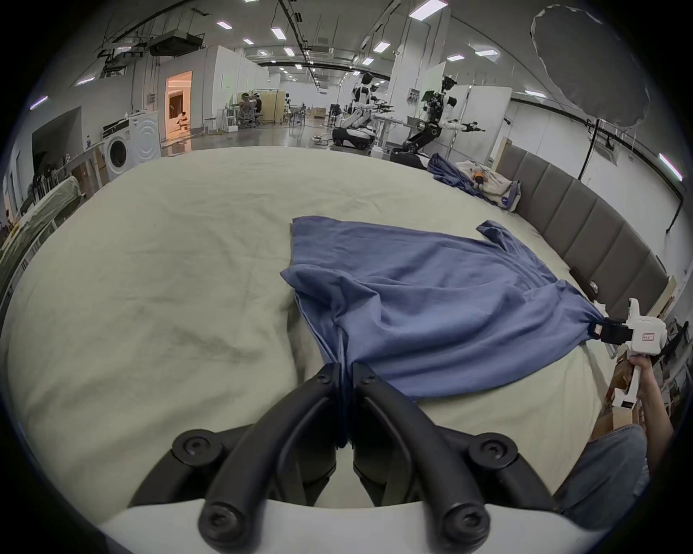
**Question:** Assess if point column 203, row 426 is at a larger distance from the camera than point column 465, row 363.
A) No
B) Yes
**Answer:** A

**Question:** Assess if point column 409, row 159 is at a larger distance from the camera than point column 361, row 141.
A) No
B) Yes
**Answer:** A

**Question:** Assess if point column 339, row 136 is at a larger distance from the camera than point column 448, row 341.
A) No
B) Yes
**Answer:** B

